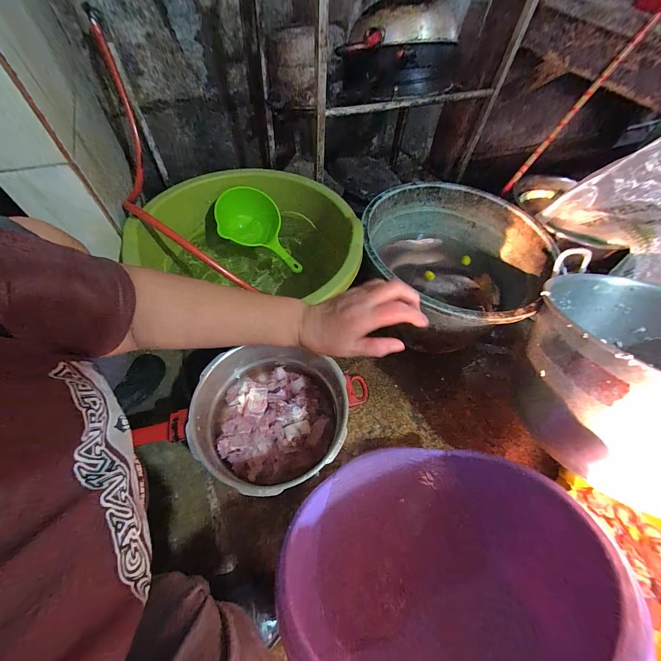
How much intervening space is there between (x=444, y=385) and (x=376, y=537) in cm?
41.7

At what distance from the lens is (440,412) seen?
742mm

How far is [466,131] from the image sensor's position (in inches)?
46.48

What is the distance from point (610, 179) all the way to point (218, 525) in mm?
1234

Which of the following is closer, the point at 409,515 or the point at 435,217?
the point at 409,515

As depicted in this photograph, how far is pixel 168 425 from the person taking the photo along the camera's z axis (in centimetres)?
52.4

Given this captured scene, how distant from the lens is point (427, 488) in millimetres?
554

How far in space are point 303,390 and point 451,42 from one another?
3.272 ft

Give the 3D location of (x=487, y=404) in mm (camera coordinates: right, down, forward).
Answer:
(420, 199, 756)

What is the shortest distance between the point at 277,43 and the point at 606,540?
1.23m

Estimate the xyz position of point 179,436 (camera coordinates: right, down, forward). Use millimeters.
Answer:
(-274, 193, 515)

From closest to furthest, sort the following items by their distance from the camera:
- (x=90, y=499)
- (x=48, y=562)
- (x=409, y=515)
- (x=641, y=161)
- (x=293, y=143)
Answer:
(x=48, y=562), (x=90, y=499), (x=409, y=515), (x=641, y=161), (x=293, y=143)

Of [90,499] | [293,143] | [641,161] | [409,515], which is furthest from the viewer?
[293,143]

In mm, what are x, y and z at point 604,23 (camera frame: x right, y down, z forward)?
(719, -808, 745)

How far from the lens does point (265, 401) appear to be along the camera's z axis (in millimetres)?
646

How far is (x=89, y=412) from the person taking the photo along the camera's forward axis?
8.89 inches

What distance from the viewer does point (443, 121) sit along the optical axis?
1.17m

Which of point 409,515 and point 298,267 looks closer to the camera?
point 409,515

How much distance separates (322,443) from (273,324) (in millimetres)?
387

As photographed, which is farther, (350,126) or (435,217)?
(350,126)

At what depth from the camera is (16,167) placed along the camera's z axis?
0.45 meters

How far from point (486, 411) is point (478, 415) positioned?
2.6 cm

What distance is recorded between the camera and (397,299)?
29.8 cm
